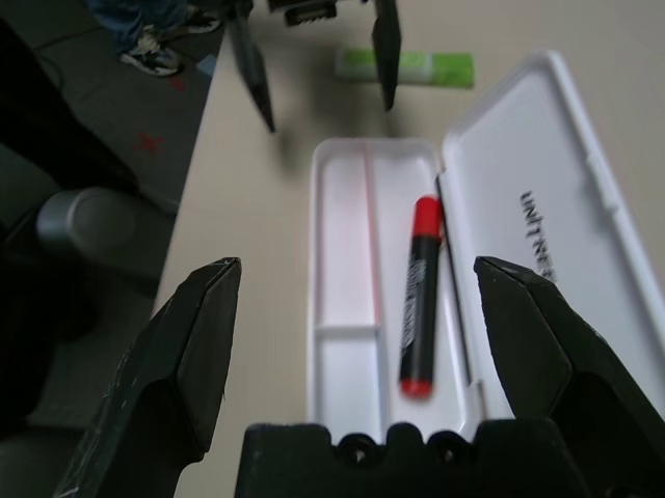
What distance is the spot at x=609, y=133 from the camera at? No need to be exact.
12 inches
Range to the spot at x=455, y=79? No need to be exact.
13 inches
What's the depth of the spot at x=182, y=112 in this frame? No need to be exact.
54 inches
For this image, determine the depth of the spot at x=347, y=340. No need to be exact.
9 inches
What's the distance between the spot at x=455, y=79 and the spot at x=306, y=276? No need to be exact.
8 inches
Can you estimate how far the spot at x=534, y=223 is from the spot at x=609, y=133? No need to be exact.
6 inches
